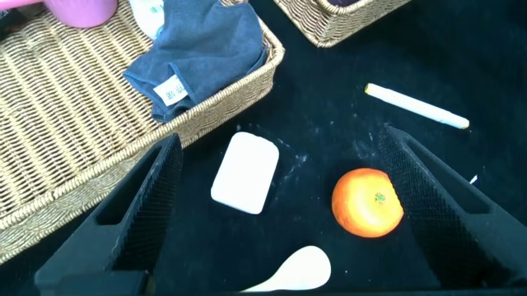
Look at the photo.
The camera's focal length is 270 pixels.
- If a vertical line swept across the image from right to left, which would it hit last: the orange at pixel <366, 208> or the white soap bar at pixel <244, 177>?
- The white soap bar
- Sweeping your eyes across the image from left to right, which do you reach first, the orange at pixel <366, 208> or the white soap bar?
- The white soap bar
